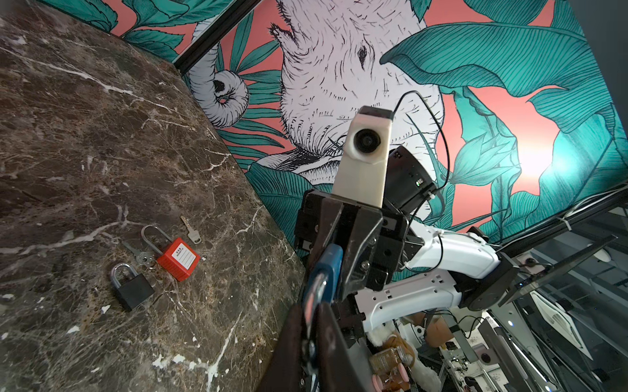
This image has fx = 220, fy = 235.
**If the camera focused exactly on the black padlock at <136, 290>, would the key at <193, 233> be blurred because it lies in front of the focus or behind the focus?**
behind the focus

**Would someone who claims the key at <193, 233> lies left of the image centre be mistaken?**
no

